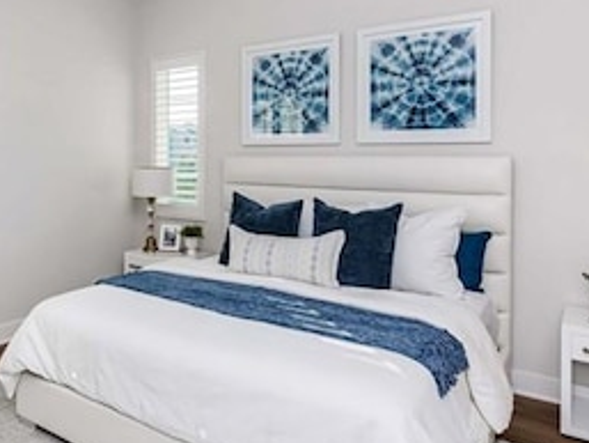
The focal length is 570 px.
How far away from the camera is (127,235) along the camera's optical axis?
490 centimetres

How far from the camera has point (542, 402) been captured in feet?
11.8

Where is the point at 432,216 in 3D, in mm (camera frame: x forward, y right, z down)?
(3361, 683, -50)

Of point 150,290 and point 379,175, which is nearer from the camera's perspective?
point 150,290

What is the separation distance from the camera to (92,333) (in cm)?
239

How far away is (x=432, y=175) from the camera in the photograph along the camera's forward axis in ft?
12.0

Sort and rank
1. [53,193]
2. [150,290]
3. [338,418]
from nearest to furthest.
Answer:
[338,418] < [150,290] < [53,193]

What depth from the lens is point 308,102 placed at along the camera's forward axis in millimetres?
4053

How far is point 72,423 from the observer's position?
2.47 meters

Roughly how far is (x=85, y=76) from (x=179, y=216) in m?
1.40

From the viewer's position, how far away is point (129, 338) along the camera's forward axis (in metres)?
2.31

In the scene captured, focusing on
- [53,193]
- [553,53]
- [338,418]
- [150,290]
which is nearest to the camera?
[338,418]

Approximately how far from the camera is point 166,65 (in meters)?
4.61

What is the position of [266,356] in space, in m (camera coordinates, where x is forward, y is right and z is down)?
(2.13, -0.13, 0.47)

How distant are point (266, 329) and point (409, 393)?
2.06 ft

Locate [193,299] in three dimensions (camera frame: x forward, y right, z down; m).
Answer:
(2.75, -0.51, 0.37)

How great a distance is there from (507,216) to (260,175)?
5.16 ft

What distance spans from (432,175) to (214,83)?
181cm

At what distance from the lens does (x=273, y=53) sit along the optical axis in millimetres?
4135

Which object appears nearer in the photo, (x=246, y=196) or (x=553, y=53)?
(x=553, y=53)

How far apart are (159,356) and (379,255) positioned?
145cm

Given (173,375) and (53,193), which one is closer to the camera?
(173,375)

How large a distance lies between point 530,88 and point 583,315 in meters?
1.22
